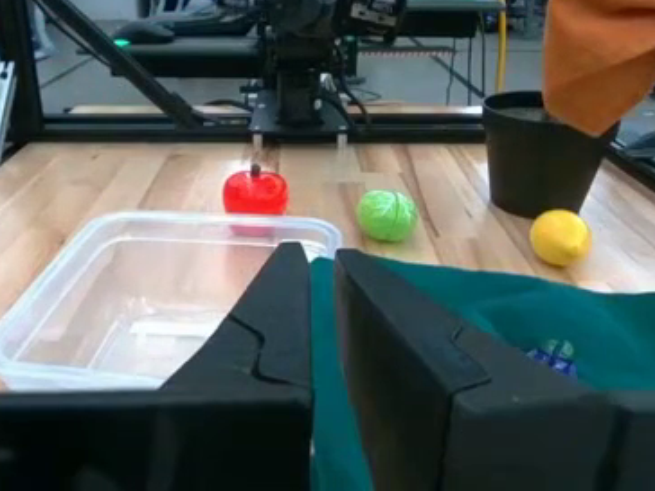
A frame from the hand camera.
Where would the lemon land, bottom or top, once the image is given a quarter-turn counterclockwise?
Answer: top
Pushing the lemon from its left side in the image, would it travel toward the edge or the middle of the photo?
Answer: the edge
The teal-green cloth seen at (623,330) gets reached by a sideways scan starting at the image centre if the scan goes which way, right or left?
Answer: right
